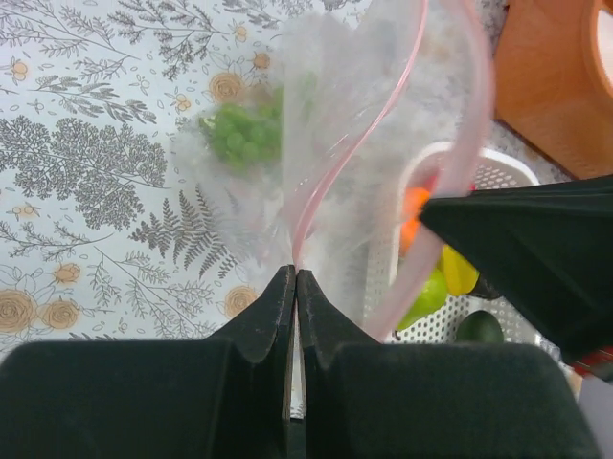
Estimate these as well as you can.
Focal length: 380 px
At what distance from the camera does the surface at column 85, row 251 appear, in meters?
0.360
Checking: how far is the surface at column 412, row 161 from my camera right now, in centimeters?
40.6
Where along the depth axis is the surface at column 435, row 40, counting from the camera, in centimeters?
52.8
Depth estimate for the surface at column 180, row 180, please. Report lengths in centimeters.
39.4
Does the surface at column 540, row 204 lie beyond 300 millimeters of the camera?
no
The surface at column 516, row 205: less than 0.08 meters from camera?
no
